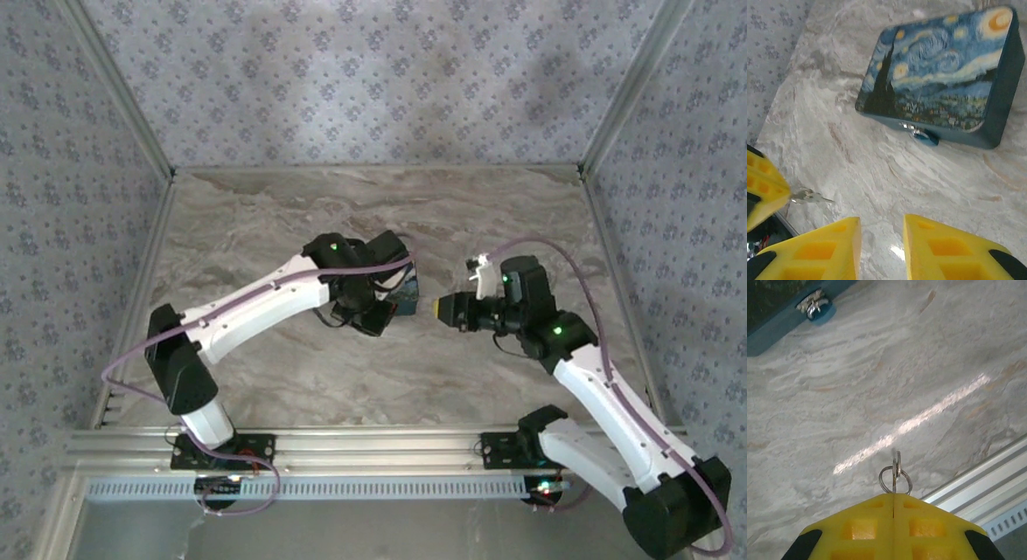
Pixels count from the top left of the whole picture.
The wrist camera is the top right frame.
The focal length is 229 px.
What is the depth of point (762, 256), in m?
0.062
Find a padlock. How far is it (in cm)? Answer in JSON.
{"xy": [921, 134], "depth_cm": 28.0}
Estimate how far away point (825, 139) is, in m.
0.459
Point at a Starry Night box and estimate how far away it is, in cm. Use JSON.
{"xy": [943, 70], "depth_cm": 23.8}
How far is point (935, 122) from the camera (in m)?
0.227
